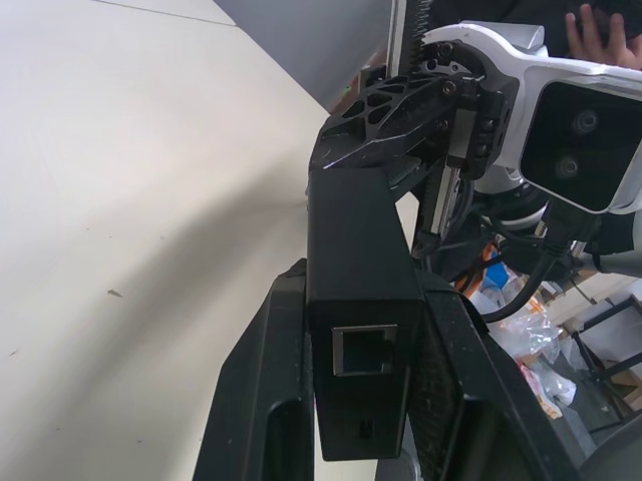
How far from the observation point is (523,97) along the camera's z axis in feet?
0.47

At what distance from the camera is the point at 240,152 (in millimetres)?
341

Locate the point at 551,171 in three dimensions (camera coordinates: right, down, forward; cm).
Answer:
(8.3, -2.5, 14.1)

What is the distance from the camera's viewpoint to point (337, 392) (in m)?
0.08

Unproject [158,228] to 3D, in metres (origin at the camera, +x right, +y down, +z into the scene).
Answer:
(-0.093, -0.008, 0.226)

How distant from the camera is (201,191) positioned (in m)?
0.27

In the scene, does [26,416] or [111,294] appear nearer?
[26,416]

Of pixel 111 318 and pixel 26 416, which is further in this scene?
pixel 111 318

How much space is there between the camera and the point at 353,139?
0.12m

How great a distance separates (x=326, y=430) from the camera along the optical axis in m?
0.08

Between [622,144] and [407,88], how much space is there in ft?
0.23

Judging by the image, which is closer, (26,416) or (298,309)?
(298,309)

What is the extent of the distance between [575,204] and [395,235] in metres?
0.10

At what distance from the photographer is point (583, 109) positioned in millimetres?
128

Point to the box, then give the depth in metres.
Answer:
(356, 251), 0.075 metres

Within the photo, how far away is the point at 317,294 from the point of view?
0.07m

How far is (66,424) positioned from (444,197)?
0.17 meters

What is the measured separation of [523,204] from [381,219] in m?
0.25
